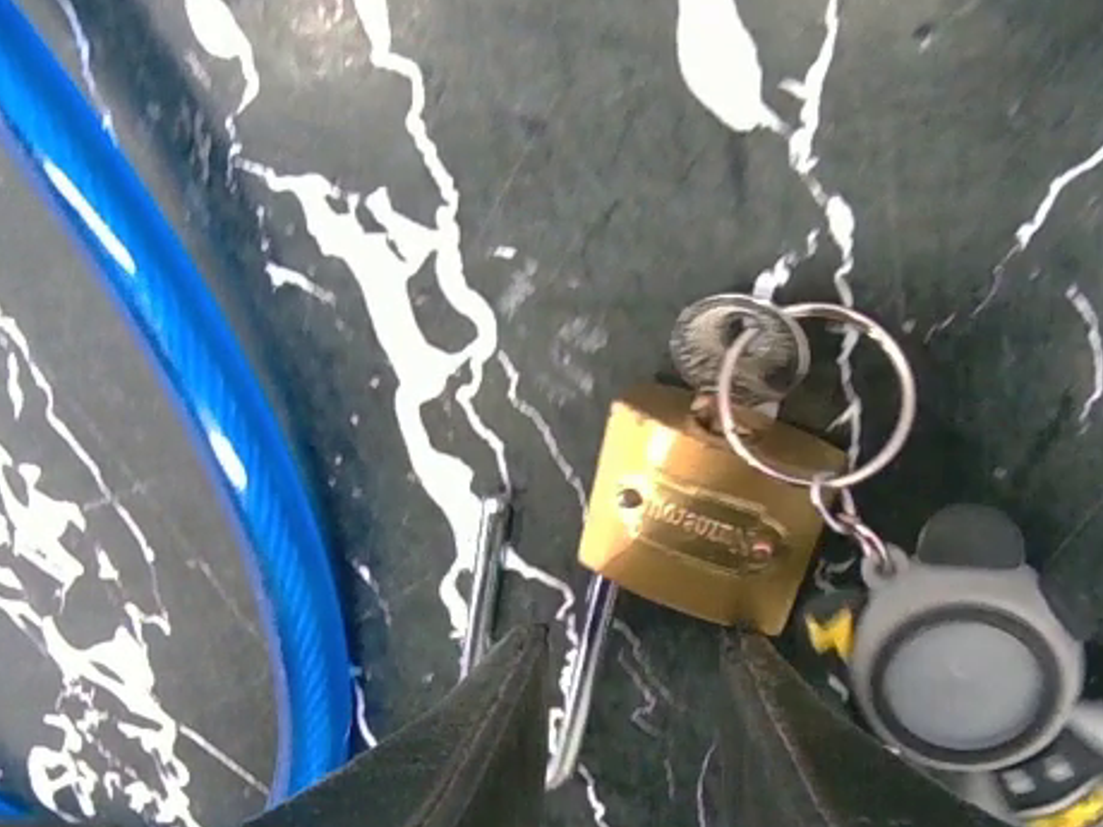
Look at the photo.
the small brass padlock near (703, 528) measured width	28 mm
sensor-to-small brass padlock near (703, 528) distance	128 mm
